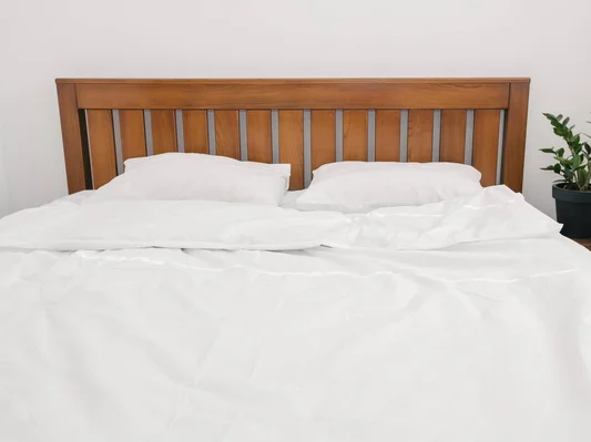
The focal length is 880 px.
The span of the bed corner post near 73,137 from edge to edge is 0.08 m.
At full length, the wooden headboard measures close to 1.67 m.
